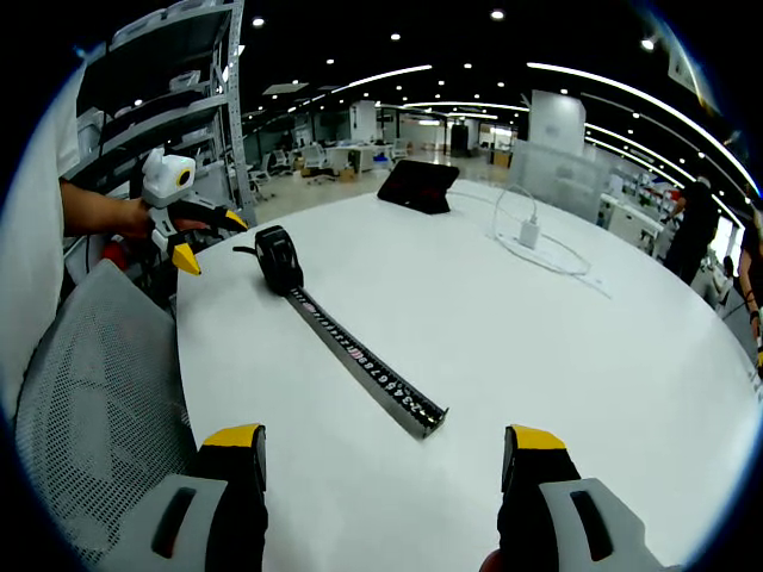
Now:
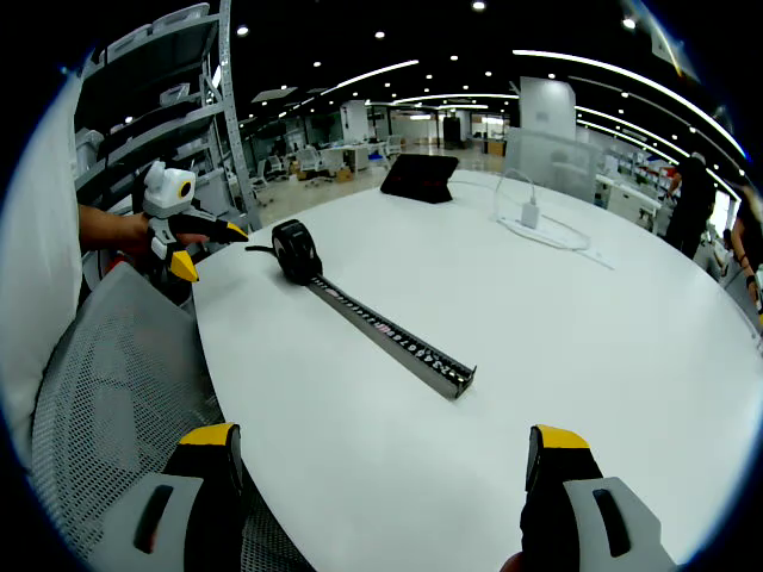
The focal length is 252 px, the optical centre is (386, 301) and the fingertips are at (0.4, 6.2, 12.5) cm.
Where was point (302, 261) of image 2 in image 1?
[281, 271]
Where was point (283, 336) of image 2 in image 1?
[256, 350]
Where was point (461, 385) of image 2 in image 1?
[430, 427]
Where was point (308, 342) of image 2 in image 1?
[280, 360]
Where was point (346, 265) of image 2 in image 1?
[328, 275]
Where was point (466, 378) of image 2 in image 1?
[437, 418]
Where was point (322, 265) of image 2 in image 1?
[303, 275]
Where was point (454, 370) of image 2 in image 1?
[424, 409]
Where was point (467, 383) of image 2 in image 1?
[437, 424]
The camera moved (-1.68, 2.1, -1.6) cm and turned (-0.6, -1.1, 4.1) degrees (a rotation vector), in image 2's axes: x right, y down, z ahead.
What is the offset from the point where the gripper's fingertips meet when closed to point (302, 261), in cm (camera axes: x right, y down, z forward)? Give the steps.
Match in image 1: (281, 271)
Lens distortion: too large to triangulate
Depth ≈ 32.7 cm
Right of the camera ≈ -11.4 cm
Down from the camera ≈ -5.5 cm
From the fingertips = (right, down, depth) - fingertips = (-11.4, -5.5, 32.7) - (0.4, 6.2, 12.5) = (-11.8, -11.7, 20.2) cm
Between the fingers? no
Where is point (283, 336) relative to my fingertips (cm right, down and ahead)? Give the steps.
Match in image 1: (256, 350)
Lens distortion: too large to triangulate
Depth ≈ 25.2 cm
Right of the camera ≈ -11.0 cm
Down from the camera ≈ 3.7 cm
From the fingertips = (right, down, depth) - fingertips = (-11.0, 3.7, 25.2) - (0.4, 6.2, 12.5) = (-11.4, -2.5, 12.7) cm
Between the fingers? no
